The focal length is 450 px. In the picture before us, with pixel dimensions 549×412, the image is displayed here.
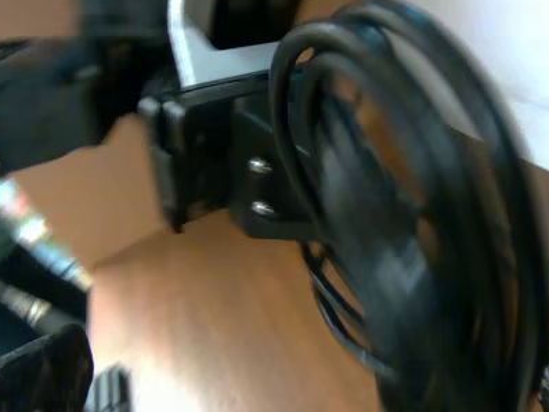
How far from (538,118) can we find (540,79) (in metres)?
0.067

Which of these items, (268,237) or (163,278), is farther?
(163,278)

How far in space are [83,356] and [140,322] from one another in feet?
2.439

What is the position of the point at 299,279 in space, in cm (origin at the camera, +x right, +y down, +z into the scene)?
(4.2, 11.9, 73.1)

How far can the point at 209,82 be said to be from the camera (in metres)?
0.196

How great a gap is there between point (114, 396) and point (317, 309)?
311 mm

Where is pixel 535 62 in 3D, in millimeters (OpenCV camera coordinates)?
(386, -211, 623)

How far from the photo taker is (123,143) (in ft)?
3.045

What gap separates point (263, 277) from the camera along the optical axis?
0.771 metres

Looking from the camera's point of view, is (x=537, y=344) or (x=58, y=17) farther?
(x=58, y=17)

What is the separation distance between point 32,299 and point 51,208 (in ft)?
2.899

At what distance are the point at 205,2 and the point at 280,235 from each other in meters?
0.097

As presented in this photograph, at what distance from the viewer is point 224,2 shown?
165 mm

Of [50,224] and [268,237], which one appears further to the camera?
[50,224]

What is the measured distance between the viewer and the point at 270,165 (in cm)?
18.3

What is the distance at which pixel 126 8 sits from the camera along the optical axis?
0.768ft

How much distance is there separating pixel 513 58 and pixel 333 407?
571 mm

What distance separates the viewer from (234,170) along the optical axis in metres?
0.198

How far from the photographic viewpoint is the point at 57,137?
0.849ft

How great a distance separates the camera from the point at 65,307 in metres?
1.788

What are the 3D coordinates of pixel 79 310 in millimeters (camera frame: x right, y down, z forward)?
(-758, 408, 1841)

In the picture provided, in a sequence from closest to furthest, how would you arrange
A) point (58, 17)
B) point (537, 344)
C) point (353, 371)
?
point (537, 344) < point (353, 371) < point (58, 17)

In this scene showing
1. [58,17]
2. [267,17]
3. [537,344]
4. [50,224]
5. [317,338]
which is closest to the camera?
[537,344]
